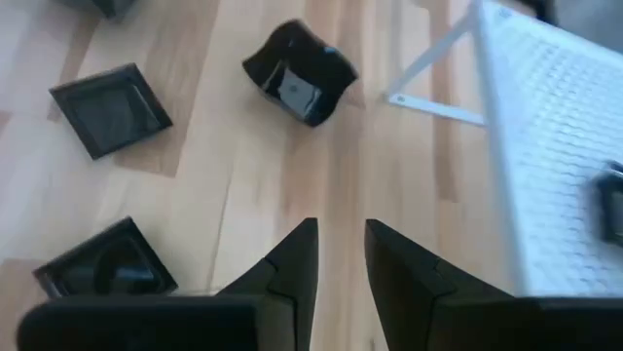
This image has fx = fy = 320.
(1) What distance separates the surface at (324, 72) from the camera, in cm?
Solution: 30.7 centimeters
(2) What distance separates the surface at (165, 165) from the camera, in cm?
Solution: 25.8 centimeters
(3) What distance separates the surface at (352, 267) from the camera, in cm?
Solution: 29.0 centimeters
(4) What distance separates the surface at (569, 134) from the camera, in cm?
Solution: 23.3 centimeters
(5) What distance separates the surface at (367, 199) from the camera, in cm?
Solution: 31.6 centimeters
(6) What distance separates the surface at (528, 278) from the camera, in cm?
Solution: 18.0 centimeters
